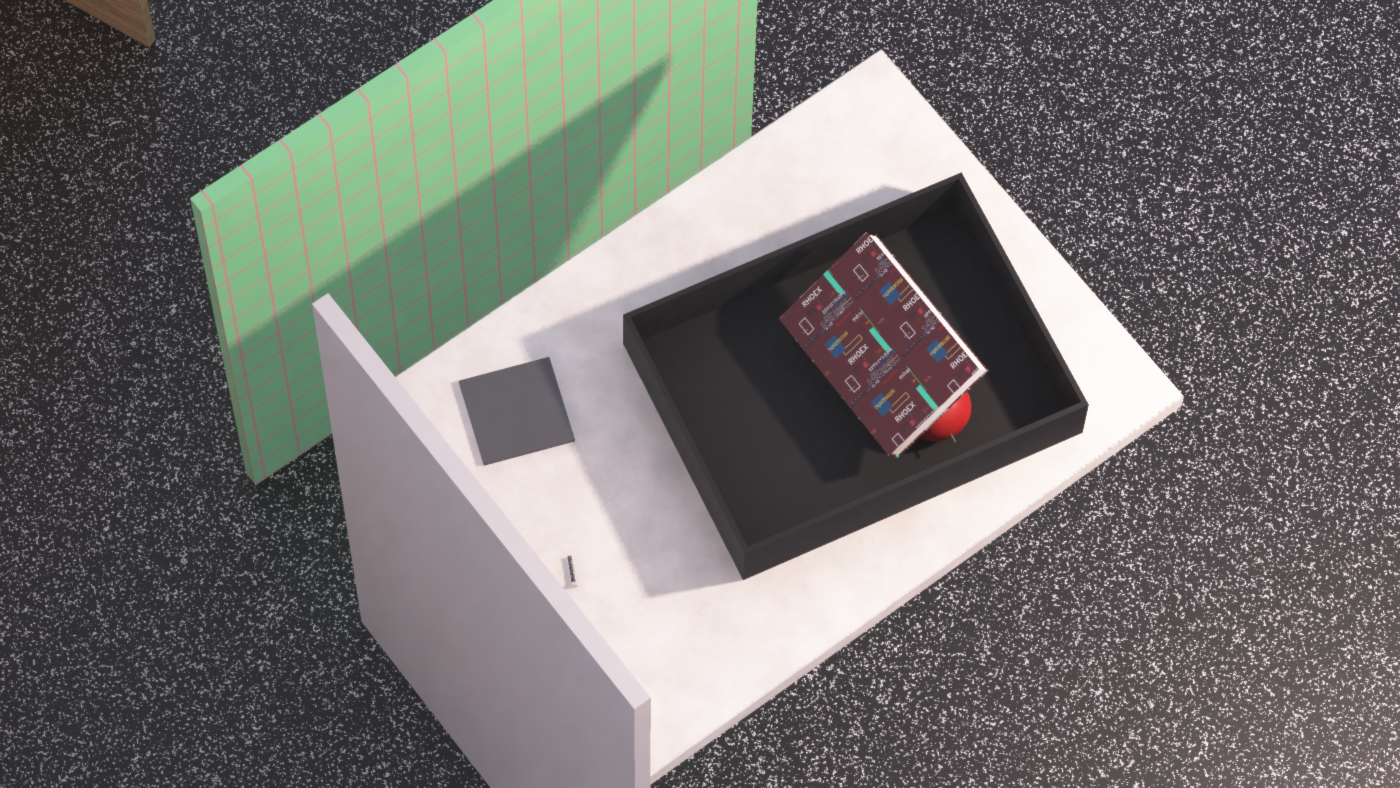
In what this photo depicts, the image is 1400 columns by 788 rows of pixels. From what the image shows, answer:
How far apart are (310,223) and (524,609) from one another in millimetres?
630

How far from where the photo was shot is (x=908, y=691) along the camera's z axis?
18.006 ft

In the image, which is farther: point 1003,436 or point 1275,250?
point 1275,250

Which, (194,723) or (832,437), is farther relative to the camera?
(194,723)

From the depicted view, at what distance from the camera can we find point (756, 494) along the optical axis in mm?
4904

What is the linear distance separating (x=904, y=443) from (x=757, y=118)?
101.7cm

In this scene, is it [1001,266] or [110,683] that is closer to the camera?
[1001,266]

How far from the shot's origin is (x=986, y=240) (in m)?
4.97

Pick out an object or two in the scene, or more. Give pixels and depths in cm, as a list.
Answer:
- tile (516,411): 493.7 cm

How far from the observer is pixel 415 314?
5492 mm

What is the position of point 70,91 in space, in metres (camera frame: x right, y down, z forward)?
(-0.786, -0.377, 5.797)

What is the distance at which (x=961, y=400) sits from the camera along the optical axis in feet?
16.02

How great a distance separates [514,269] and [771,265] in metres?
0.69

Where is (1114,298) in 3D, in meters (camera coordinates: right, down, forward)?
(0.508, -0.117, 5.698)

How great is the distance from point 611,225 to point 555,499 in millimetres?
831

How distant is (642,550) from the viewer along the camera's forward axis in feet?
16.01

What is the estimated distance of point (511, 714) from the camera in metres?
5.07

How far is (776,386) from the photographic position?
4.96 m
